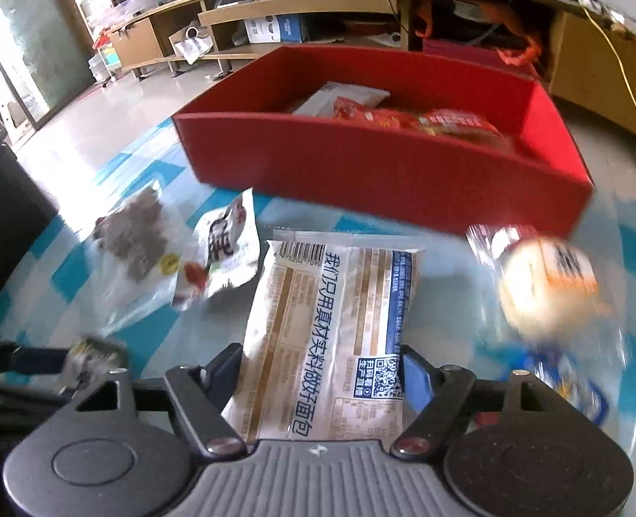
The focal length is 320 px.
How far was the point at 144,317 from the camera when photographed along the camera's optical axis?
7.62 inches

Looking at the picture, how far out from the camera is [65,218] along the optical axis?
28.1 cm

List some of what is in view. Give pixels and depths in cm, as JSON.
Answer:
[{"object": "round wrapped bun", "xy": [548, 286], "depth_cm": 13.0}, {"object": "bread packet", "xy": [332, 334], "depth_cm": 13.4}, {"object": "red box", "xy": [380, 178], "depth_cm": 19.0}, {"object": "blue-printed packet", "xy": [574, 386], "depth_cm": 11.9}]

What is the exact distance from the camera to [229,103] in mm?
260

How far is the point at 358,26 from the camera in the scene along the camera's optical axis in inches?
33.65

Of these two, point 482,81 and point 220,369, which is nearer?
point 220,369

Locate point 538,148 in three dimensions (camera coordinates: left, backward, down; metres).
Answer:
(-0.192, -0.223, -0.099)

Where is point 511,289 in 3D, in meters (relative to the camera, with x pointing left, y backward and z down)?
(-0.105, -0.153, 0.016)

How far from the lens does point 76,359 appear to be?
16.0 cm

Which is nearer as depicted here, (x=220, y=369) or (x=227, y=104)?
(x=220, y=369)

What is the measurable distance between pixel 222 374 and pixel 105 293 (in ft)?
0.55

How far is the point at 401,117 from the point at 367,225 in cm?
11.2

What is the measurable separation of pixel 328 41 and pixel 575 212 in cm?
97.7

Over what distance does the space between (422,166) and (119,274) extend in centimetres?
22.5

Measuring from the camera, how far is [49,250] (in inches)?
10.08

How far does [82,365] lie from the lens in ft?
0.52

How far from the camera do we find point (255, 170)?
22.6 centimetres

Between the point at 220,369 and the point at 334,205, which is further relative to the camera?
the point at 334,205
